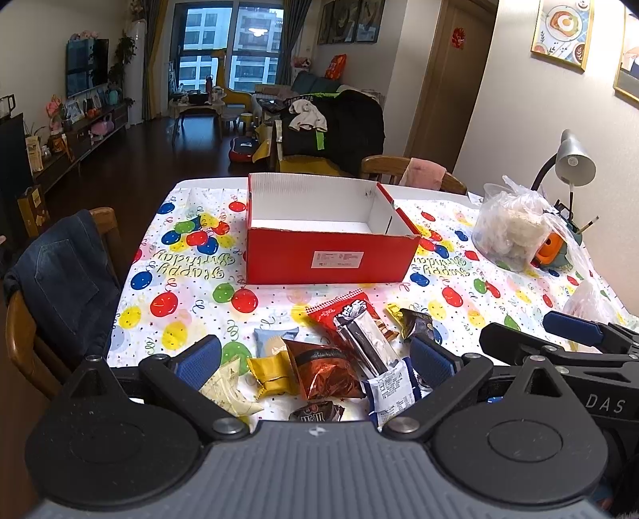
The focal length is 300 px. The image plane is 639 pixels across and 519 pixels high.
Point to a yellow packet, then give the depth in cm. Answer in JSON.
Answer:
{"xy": [274, 373], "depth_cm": 33.8}

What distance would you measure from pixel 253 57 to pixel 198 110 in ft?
6.31

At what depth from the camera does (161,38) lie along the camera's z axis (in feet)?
10.53

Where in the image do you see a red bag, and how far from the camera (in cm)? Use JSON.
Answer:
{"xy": [338, 308], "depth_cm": 44.1}

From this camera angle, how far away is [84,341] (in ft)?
1.48

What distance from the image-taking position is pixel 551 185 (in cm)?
87.0

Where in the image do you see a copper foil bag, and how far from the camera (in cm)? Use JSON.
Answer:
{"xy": [324, 369], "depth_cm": 31.4}

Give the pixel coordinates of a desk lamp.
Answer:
(571, 160)

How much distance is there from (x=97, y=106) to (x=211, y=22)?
7.777 ft

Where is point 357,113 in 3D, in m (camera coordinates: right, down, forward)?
(0.313, -1.152, 2.046)

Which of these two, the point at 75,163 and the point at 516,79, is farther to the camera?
the point at 75,163

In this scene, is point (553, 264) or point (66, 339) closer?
point (66, 339)

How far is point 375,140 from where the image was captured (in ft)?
7.17

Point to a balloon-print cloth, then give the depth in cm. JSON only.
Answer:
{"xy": [180, 272], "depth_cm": 47.6}

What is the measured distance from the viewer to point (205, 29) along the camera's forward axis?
354.0cm

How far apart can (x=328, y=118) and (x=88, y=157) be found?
2.84 m

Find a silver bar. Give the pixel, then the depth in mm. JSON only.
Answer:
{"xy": [370, 339], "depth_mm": 375}

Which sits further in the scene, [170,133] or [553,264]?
[170,133]

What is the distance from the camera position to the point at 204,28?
11.548ft

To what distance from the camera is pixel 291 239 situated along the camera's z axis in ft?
1.43

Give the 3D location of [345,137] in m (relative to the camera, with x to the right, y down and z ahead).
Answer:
(0.220, -0.964, 2.094)

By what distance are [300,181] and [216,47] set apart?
16.399 ft

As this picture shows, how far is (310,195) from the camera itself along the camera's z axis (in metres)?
0.63
